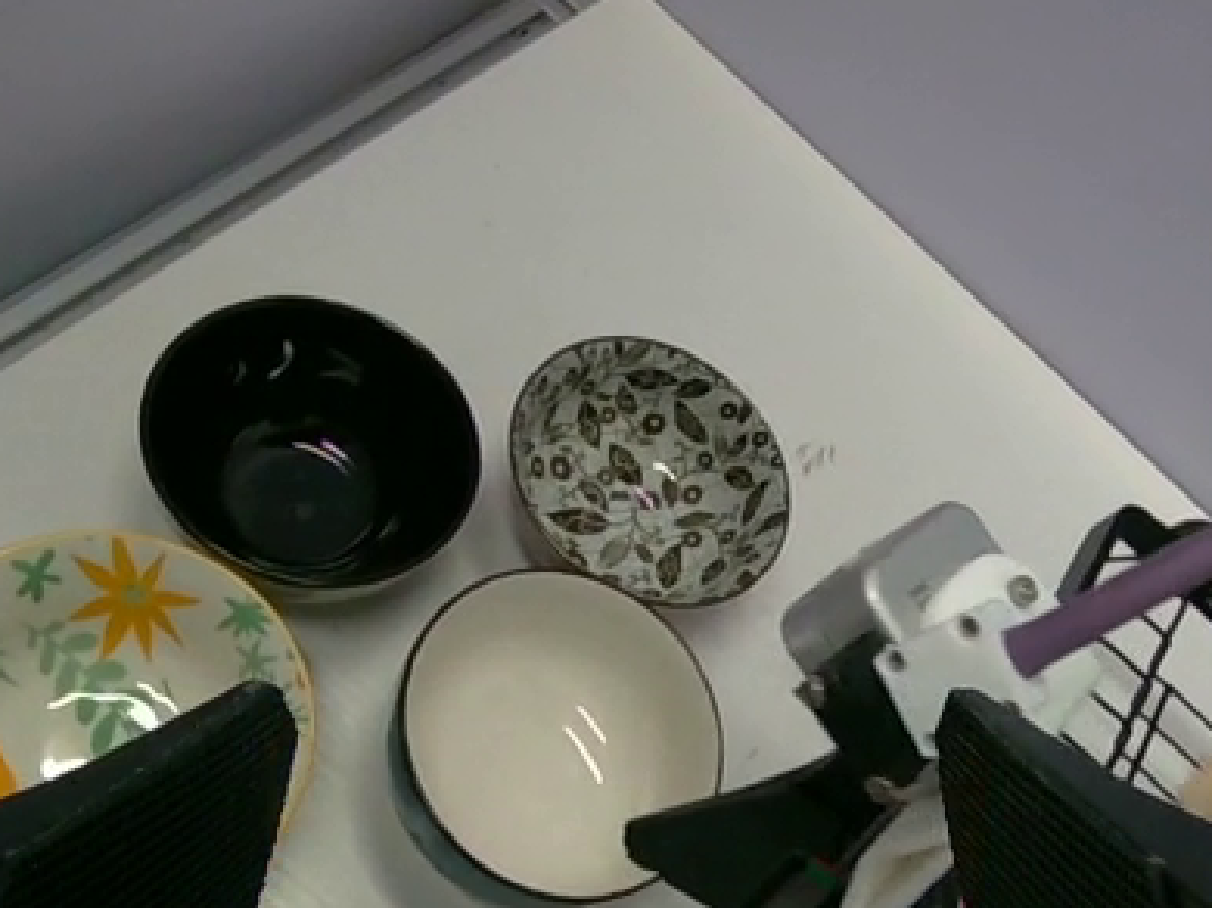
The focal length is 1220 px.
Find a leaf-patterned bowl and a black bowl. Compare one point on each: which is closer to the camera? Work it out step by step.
Leaf-patterned bowl: at (45, 654), depth ≈ 38.7 cm
Black bowl: at (306, 436), depth ≈ 45.4 cm
Compare the depths: 38.7 < 45.4
Closer: leaf-patterned bowl
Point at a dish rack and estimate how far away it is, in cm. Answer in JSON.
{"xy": [1142, 722], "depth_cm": 58.6}
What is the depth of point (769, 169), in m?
0.651
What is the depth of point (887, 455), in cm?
59.6
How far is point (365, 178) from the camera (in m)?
0.542
